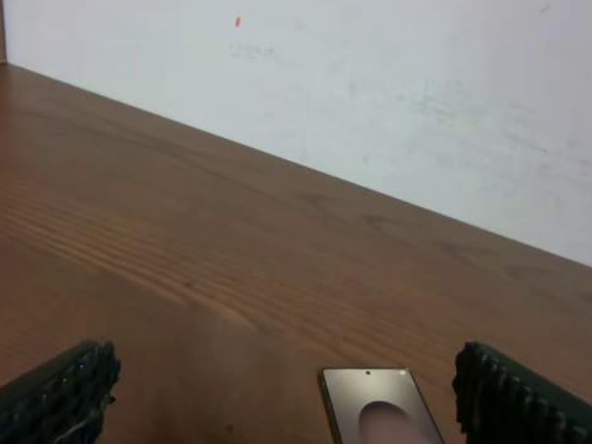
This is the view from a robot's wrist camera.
Input: Which of the surface at <168, 394> or the surface at <511, 35> is the shorter distance from the camera?
Options: the surface at <168, 394> | the surface at <511, 35>
Output: the surface at <168, 394>
Input: Which sits in front relative to the camera, the surface at <216, 119> or the surface at <391, 376>?
Options: the surface at <216, 119> | the surface at <391, 376>
Output: the surface at <391, 376>
Input: I'd like the distance from the camera to the surface at <205, 246>.
Options: 2in | 8in | 4in | 15in
Output: 15in
